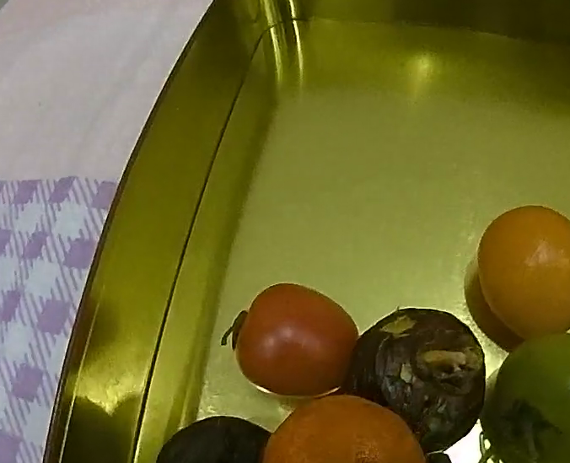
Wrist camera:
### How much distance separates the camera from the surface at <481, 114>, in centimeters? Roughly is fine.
19 centimetres

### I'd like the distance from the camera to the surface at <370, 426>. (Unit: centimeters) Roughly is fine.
10 centimetres

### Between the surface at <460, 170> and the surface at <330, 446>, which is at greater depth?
The surface at <460, 170>

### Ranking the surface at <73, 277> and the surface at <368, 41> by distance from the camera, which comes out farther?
The surface at <368, 41>

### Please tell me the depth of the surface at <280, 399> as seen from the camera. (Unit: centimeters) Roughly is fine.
15 centimetres

